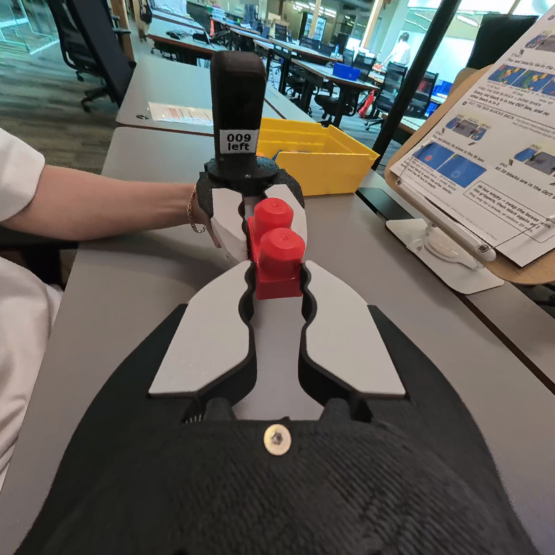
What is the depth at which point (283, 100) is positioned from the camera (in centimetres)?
125.5

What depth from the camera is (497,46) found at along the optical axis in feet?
4.181

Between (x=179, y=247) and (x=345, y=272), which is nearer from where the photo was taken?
(x=179, y=247)

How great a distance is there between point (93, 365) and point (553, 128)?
2.083 feet

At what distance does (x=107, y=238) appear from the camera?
1.100 ft

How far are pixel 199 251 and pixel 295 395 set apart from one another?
0.246 metres

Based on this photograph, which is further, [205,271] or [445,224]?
[445,224]

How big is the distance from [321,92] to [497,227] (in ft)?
15.865

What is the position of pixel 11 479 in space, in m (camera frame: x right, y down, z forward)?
(-0.190, 0.144, 0.167)

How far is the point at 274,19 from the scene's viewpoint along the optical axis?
4988mm

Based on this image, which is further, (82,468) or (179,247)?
(179,247)

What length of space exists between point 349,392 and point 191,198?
0.306 meters

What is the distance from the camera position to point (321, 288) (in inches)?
4.06

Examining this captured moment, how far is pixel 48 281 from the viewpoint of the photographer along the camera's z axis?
42.5 centimetres

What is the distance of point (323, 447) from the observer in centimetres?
4.9

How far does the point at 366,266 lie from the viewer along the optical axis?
0.424 meters

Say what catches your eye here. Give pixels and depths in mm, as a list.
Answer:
- instruction sheet (480, 168): 370 mm
- yellow box (315, 162): 486 mm

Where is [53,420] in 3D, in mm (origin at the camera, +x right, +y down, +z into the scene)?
(-185, 118, 193)
